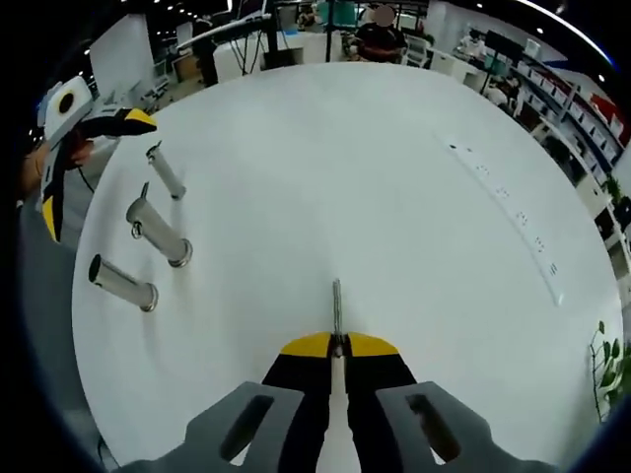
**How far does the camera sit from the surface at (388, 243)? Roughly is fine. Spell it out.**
One hundred fifty-seven millimetres

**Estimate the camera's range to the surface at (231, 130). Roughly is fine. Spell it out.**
Two hundred thirty-six millimetres

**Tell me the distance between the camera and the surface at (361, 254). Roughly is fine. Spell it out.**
One hundred fifty-two millimetres

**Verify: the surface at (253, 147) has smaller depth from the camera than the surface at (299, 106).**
Yes

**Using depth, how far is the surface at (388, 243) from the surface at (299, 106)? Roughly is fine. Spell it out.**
Two hundred fifty-two millimetres

